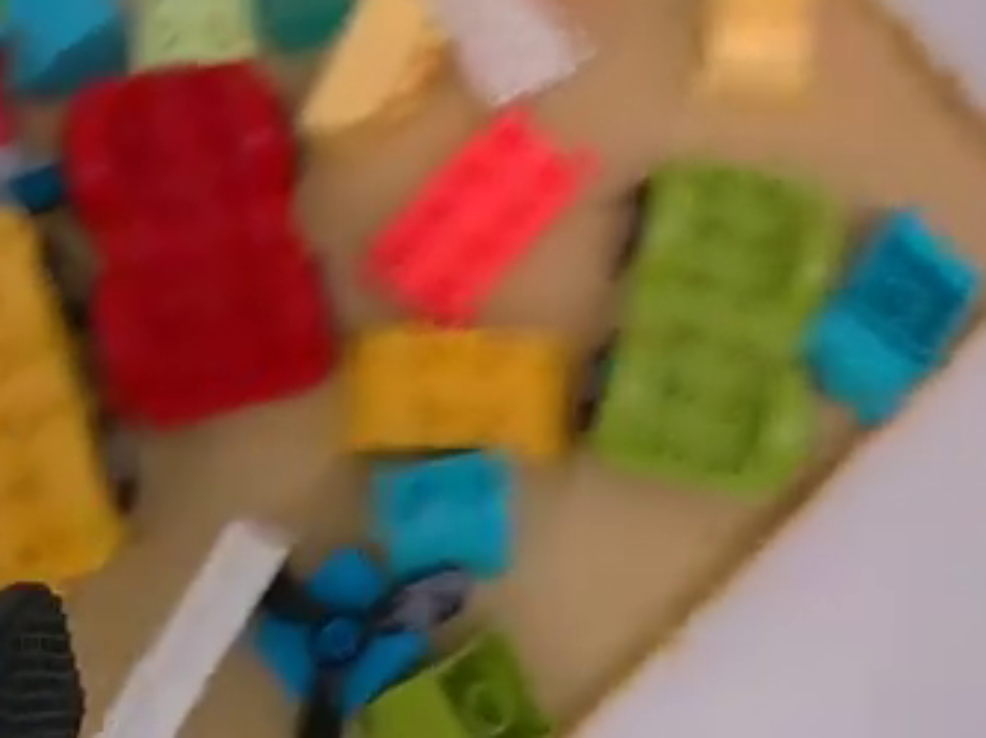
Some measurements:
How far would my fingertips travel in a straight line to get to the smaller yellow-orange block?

0.219 m

